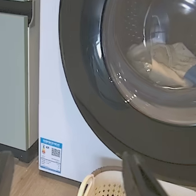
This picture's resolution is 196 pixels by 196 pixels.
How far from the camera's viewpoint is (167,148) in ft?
1.760

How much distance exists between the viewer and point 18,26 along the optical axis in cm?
65.2

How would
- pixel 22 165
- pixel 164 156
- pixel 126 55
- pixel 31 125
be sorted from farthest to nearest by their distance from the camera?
pixel 22 165, pixel 31 125, pixel 126 55, pixel 164 156

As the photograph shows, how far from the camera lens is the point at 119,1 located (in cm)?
58.6

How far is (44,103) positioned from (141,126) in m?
0.276

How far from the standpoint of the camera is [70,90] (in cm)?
63.6

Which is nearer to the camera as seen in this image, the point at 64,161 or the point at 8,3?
the point at 8,3

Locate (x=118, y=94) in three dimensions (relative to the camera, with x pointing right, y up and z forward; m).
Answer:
(0.043, 0.007, 0.616)

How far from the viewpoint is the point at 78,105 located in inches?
25.10

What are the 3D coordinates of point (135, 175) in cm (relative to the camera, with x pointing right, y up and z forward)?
(1.1, -2.4, 8.6)

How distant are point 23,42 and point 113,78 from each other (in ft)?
0.761

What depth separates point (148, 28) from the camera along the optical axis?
1.984 ft

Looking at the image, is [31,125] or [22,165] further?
[22,165]

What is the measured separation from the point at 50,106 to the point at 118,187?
269 mm

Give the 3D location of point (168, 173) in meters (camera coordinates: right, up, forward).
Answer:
(0.130, -0.141, 0.530)

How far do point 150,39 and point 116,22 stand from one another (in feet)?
0.263

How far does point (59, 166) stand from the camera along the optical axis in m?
0.806

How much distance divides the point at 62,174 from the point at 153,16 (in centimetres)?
49.8

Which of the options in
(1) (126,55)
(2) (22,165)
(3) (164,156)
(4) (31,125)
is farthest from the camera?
(2) (22,165)

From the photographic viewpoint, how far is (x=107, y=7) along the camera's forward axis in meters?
0.592

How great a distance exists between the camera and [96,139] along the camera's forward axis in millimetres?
723

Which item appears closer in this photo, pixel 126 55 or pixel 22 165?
pixel 126 55

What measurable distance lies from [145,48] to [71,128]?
0.898 feet
